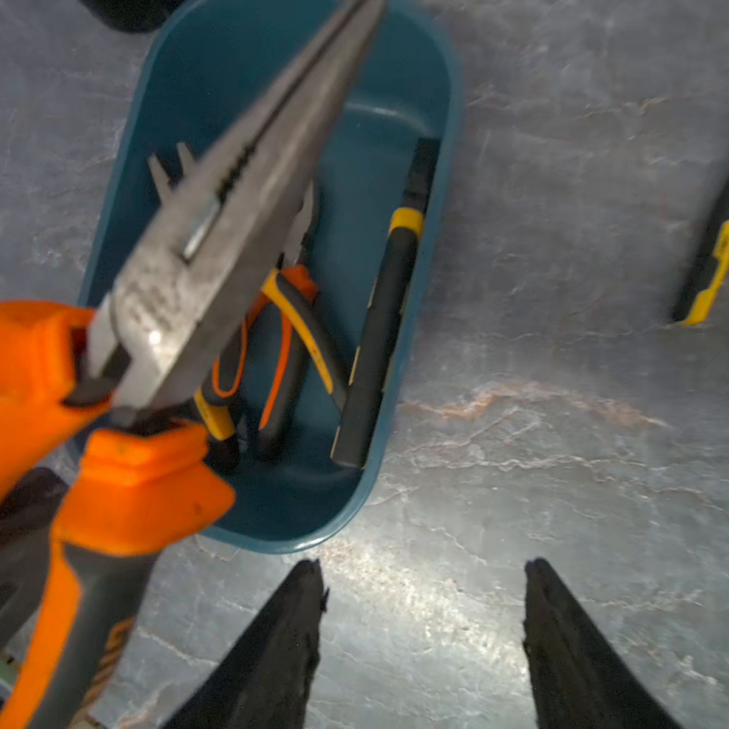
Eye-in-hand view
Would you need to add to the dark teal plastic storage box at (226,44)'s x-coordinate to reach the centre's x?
yes
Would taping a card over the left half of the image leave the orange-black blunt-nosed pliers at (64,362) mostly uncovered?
no
